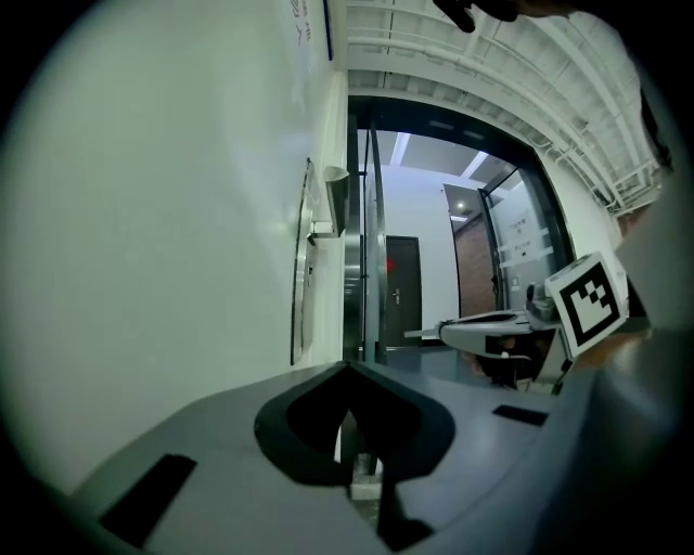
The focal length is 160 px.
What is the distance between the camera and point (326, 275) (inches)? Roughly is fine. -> Approximately 12 in
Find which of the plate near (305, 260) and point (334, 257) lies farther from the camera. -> Point (334, 257)
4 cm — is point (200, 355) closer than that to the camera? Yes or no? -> No
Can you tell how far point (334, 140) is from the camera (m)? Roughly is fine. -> Approximately 0.36 m
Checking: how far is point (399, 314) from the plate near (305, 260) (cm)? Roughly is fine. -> Approximately 318 cm
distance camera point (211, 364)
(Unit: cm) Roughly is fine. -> Approximately 7 cm
